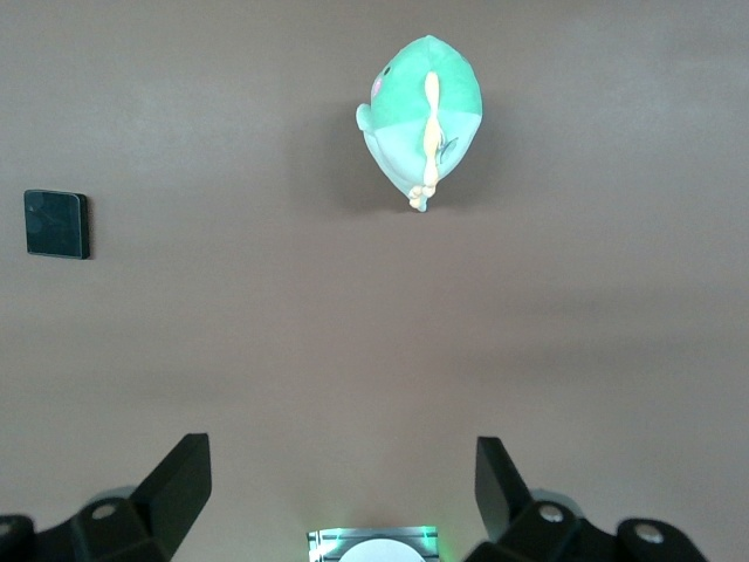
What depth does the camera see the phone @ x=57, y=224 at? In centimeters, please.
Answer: It's 57.8 cm away.
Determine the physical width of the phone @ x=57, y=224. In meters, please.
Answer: 0.078 m, roughly.
